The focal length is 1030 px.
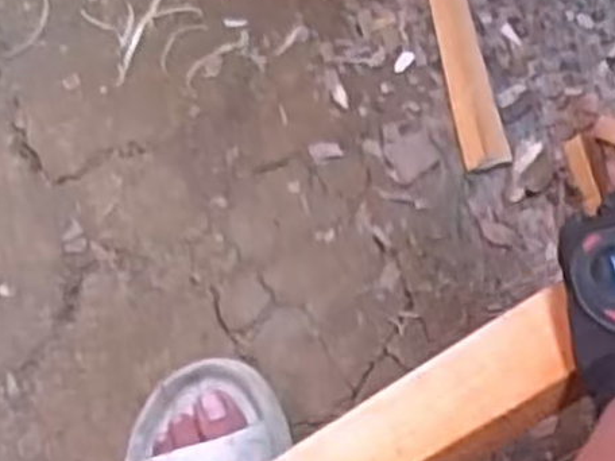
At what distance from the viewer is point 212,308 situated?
785 millimetres

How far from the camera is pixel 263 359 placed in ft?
2.523

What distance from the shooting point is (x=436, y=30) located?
0.816 m

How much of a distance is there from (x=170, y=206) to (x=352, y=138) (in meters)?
0.151

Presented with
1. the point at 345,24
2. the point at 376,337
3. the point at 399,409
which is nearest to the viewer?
the point at 399,409

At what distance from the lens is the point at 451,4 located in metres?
0.812

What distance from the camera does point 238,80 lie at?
0.840 m

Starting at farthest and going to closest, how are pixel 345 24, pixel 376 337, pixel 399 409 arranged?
1. pixel 345 24
2. pixel 376 337
3. pixel 399 409

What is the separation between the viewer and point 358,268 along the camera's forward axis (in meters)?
0.776

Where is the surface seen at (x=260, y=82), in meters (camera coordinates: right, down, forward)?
(-0.036, -0.117, 0.836)

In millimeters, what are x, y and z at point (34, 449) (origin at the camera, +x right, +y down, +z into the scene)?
(-200, 162, 777)

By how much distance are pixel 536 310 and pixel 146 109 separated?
430 mm

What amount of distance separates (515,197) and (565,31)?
0.147m

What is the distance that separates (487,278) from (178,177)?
25.4 cm

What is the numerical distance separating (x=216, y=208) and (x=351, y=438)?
0.319 metres

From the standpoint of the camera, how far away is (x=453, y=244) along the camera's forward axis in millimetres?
774

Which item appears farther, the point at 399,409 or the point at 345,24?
the point at 345,24

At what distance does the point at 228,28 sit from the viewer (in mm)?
853

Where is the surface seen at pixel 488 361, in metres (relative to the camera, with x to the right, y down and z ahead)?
(0.093, 0.067, 0.519)

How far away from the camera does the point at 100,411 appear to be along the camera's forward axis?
778mm

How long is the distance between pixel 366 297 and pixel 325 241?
0.176ft
